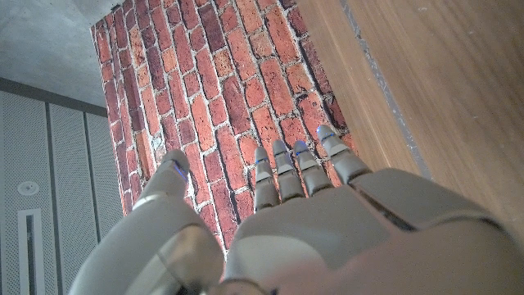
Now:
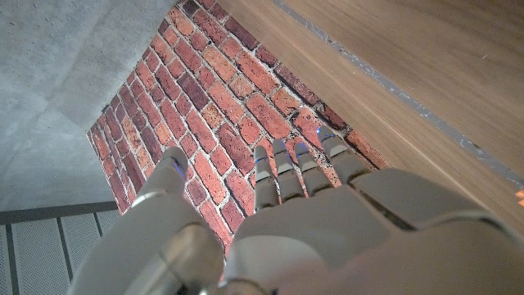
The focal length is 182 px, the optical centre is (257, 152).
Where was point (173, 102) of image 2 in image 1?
[187, 32]
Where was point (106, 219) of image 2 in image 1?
[95, 122]
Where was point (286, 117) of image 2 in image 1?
[294, 95]
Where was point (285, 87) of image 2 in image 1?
[304, 64]
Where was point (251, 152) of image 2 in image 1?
[249, 117]
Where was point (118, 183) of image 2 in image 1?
[112, 93]
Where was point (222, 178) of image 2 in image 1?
[214, 128]
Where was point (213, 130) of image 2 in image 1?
[219, 78]
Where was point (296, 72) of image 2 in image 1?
[320, 53]
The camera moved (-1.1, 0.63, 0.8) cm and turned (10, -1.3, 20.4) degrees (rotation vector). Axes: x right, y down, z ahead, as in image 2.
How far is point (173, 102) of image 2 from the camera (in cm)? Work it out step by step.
In image 1: (187, 32)
Lens distortion: small, but non-square pixels can throw off triangulation
Depth ≈ 72.8 cm
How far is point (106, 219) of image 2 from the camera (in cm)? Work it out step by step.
In image 1: (95, 122)
Lens distortion: small, but non-square pixels can throw off triangulation
Depth ≈ 137.2 cm
